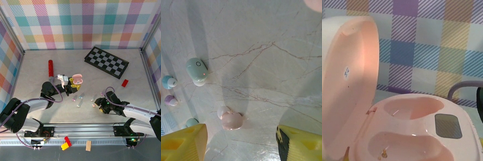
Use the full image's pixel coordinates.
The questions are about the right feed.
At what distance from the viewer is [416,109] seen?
9.7 cm

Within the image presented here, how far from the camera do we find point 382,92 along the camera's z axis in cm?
73.4

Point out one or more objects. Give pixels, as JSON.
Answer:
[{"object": "small dark window", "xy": [448, 127]}]

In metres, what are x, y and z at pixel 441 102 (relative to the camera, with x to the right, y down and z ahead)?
(0.017, 0.010, 0.093)

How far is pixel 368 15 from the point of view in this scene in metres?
0.758

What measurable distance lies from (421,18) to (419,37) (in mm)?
63

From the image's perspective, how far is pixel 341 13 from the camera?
2.573 ft

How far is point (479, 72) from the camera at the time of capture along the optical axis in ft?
2.321

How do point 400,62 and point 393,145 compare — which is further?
point 400,62

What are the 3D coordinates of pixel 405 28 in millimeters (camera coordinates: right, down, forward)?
(12, -181, 734)

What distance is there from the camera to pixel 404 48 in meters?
0.759

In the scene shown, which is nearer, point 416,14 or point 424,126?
point 424,126

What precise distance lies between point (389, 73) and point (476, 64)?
0.316 meters

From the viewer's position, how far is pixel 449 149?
6.3 cm

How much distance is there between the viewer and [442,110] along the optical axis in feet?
0.282

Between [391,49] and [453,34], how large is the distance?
0.740 ft

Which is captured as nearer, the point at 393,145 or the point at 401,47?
the point at 393,145

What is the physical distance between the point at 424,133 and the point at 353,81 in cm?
3.7
